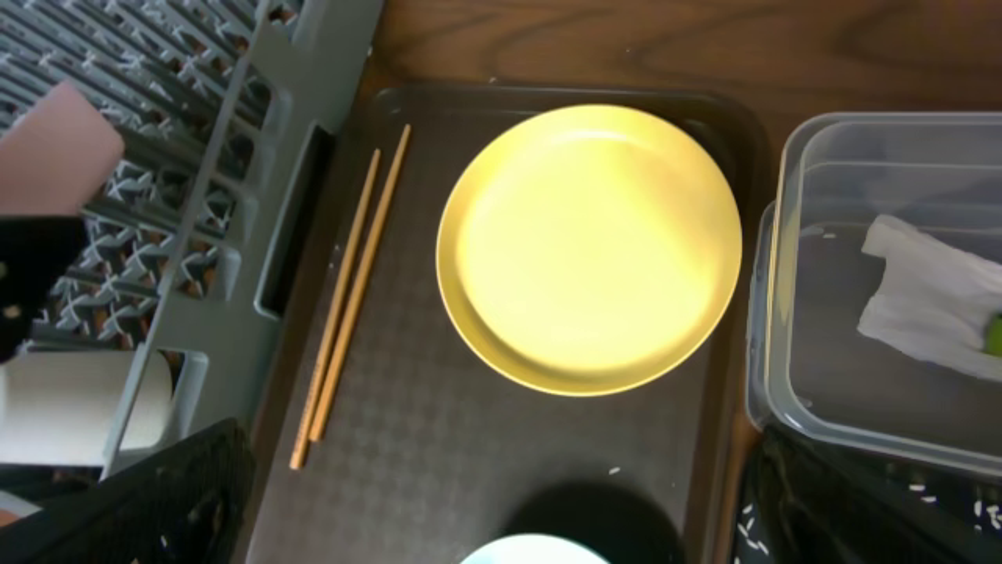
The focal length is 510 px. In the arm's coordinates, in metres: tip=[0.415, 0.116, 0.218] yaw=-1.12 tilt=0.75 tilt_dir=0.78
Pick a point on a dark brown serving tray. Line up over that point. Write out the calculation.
Dark brown serving tray: at (450, 444)
Spot straight below the gripper: (608, 438)
Offset right in the picture ≈ -0.099 m
Offset up in the picture ≈ -0.005 m
Picture right, in the arm's axes = (cos(yaw), sin(yaw)) = (cos(-1.12), sin(-1.12)) = (0.436, -0.900)
Picture up, in the arm's axes = (-sin(yaw), cos(yaw)) = (0.900, 0.436)
Move = offset right × picture right + offset up × picture up = -0.099 × (0.436, -0.900) + (-0.005) × (0.900, 0.436) = (-0.048, 0.087) m
New position = tip + move = (0.415, 0.116) + (-0.048, 0.087) = (0.367, 0.203) m
Distance to move = √((-0.048)² + 0.087²) = 0.099 m
Lined up before moving (within 0.02 m)? 0.099 ≥ 0.02, so no
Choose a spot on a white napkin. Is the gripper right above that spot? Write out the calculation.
White napkin: at (933, 304)
Spot straight below the gripper: (608, 438)
Offset right in the picture ≈ 0.165 m
Offset up in the picture ≈ 0.065 m
Picture right, in the arm's axes = (cos(yaw), sin(yaw)) = (cos(-1.12), sin(-1.12)) = (0.436, -0.900)
Picture up, in the arm's axes = (-sin(yaw), cos(yaw)) = (0.900, 0.436)
Move = offset right × picture right + offset up × picture up = 0.165 × (0.436, -0.900) + 0.065 × (0.900, 0.436) = (0.130, -0.120) m
New position = tip + move = (0.415, 0.116) + (0.130, -0.120) = (0.545, -0.004) m
Distance to move = √(0.130² + (-0.120)²) = 0.177 m
Lined up (within 0.02 m)? 0.177 ≥ 0.02, so no
